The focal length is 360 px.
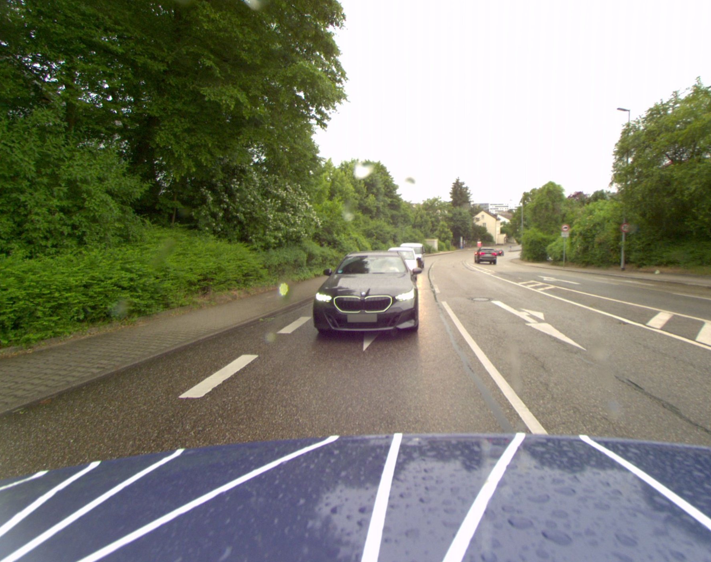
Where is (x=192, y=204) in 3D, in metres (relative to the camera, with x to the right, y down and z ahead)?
(-6.38, -3.08, 15.19)

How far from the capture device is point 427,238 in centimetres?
7587

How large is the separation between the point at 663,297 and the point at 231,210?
1474cm

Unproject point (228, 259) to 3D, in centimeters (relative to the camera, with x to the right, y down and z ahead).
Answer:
(-352, -65, 1085)

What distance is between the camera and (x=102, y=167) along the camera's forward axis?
734cm

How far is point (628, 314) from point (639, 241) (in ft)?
54.3

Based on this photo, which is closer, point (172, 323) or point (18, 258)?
point (18, 258)

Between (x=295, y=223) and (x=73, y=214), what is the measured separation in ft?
21.7

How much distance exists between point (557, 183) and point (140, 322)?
4961 cm

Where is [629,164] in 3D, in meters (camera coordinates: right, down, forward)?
(15.57, -6.56, 18.28)

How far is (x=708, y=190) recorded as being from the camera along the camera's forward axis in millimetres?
14002

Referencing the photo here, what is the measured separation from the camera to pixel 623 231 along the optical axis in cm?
2088

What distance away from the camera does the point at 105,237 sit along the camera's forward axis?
756cm

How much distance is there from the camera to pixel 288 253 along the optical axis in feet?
48.6

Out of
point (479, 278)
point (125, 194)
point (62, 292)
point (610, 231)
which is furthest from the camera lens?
point (610, 231)

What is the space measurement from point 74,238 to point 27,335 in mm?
1878

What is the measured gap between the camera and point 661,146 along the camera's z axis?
15.9 m

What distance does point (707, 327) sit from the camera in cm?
663

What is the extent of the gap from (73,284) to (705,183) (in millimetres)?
21604

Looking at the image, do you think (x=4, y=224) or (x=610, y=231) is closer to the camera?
(x=4, y=224)

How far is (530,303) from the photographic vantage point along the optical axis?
397 inches

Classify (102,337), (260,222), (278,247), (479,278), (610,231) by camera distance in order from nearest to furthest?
(102,337) < (260,222) < (278,247) < (479,278) < (610,231)

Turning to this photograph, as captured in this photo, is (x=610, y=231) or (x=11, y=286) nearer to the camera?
(x=11, y=286)
